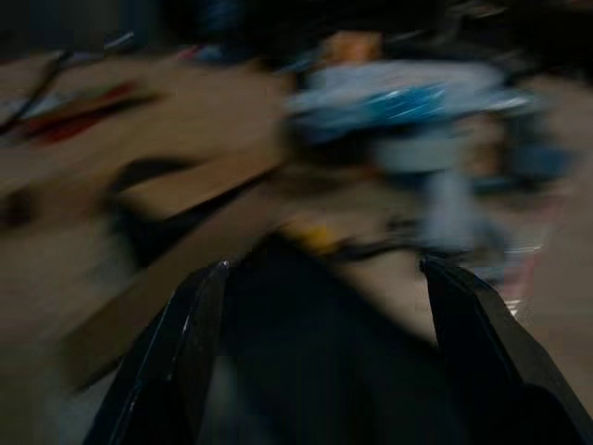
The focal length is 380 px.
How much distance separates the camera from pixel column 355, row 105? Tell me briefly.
Roughly 290 mm.
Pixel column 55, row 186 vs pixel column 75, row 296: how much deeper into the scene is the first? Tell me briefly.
Depth difference is 94 mm.
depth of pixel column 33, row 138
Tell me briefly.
About 405 mm.
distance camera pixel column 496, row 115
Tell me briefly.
It's 289 mm away.
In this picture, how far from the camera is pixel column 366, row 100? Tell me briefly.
Roughly 289 mm.
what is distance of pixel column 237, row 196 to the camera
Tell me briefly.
Maybe 281 mm.
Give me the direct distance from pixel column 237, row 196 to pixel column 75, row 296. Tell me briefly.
That's roughly 126 mm.
